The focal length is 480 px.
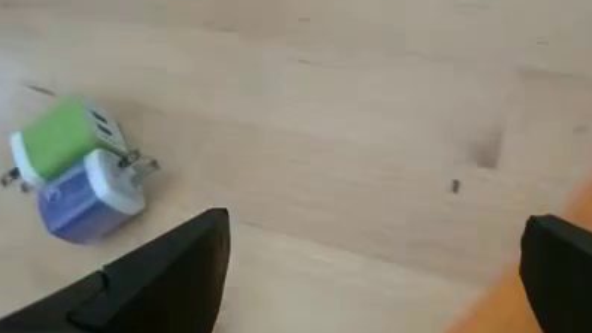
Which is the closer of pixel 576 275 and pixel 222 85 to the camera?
pixel 576 275

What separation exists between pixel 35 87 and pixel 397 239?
0.23m

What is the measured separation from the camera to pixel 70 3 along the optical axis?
0.31m

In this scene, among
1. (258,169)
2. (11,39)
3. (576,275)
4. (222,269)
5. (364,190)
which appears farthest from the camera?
(11,39)

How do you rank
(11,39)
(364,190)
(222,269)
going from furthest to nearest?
(11,39), (364,190), (222,269)

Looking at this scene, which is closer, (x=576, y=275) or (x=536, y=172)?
(x=576, y=275)

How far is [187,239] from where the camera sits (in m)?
0.09

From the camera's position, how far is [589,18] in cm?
19.8

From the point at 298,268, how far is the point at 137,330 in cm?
14.5

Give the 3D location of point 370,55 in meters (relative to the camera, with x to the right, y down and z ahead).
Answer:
(0.036, -0.053, 0.229)

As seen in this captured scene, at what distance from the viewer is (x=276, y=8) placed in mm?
257

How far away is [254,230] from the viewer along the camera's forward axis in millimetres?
223

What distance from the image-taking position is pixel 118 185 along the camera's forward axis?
0.23 metres

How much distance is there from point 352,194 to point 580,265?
134 millimetres

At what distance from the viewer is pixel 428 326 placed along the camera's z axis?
0.19m

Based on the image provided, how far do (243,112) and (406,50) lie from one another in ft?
0.28

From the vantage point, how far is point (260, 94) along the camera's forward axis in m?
0.24

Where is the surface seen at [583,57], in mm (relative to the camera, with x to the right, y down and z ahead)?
(122, -46, 195)

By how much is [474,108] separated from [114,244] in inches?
7.20

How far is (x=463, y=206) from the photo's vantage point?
0.19 meters

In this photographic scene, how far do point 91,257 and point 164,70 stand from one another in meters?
0.10

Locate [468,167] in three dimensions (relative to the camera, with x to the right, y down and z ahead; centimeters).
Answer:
(7.3, 0.1, 19.8)
